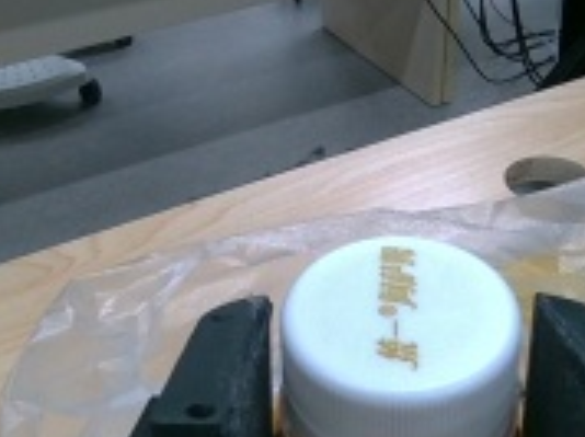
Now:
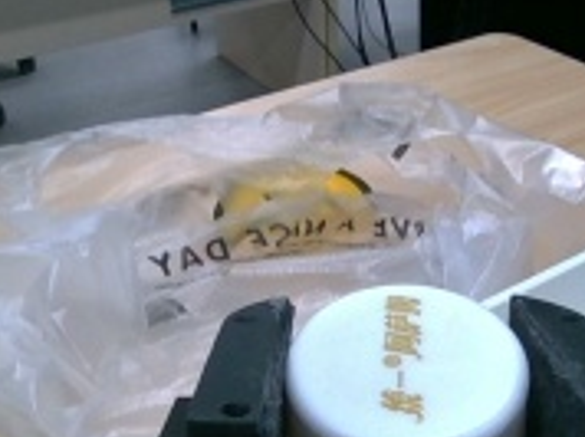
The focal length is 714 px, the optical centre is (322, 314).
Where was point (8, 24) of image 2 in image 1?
[107, 1]
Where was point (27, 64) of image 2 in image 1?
[125, 41]
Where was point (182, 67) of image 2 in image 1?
[284, 40]
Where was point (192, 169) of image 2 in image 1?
hidden
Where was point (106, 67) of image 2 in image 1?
[206, 40]
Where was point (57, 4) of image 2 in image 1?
out of view
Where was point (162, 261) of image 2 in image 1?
out of view
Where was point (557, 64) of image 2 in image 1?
out of view
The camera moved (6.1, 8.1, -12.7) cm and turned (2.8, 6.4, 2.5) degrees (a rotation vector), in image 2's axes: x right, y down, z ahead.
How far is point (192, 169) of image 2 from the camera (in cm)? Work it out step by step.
Match in image 1: hidden, so can't triangulate
Depth by eye ≈ 37.3 cm
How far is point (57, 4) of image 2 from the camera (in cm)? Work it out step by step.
Match in image 1: out of view, so can't triangulate
Depth by eye ≈ 132.6 cm
